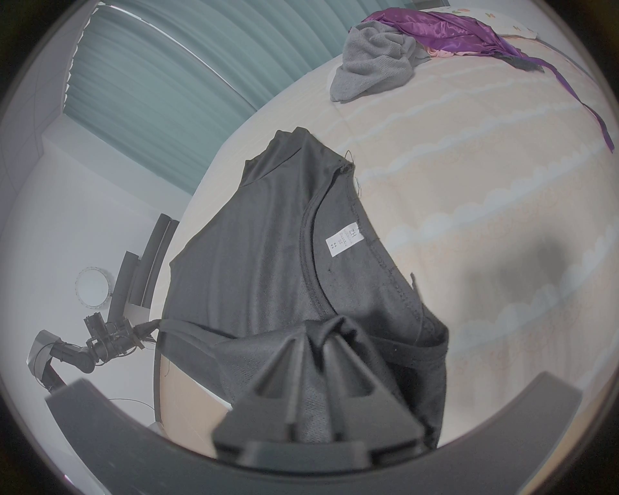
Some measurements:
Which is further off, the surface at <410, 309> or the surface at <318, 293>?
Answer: The surface at <318, 293>
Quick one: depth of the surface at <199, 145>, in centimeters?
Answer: Roughly 148.2 centimetres
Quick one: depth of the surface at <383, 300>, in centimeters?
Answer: Roughly 10.3 centimetres
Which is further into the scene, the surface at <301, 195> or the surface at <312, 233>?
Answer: The surface at <301, 195>
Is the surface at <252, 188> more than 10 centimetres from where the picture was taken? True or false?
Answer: True
